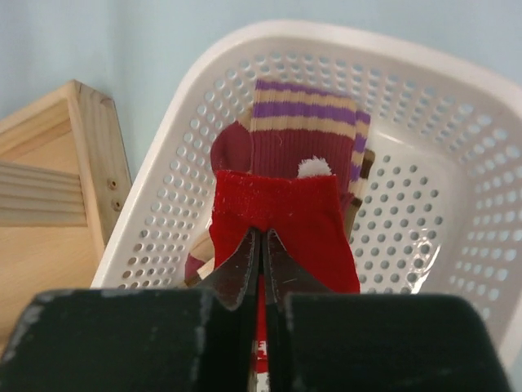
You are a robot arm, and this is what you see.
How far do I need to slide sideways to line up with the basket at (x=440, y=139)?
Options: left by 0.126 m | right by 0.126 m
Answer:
right by 0.126 m
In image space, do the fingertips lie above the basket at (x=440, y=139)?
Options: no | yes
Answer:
no
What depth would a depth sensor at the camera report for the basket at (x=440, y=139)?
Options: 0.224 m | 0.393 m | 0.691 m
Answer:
0.224 m
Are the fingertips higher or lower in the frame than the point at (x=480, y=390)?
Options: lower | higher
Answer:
higher
